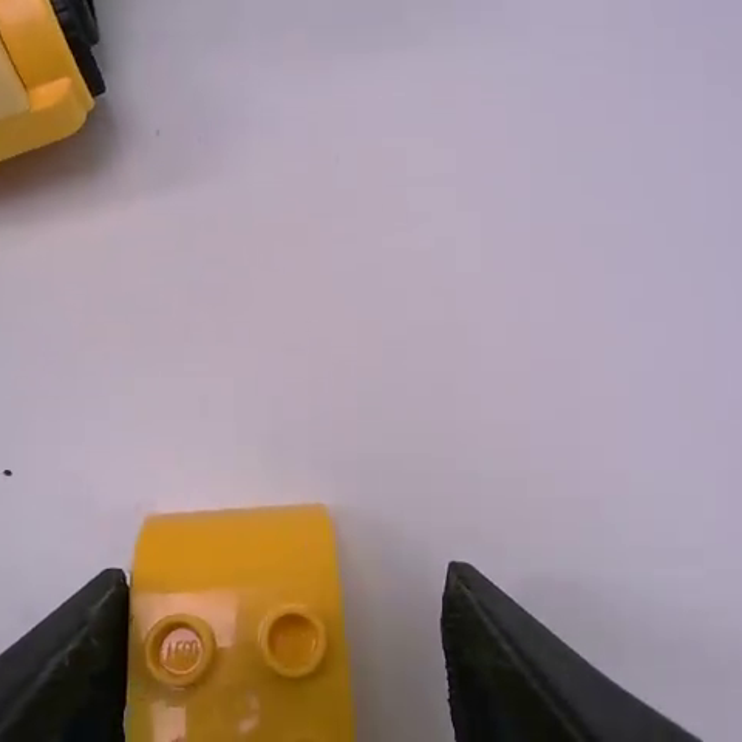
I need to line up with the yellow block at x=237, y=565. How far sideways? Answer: Left 0.8 cm
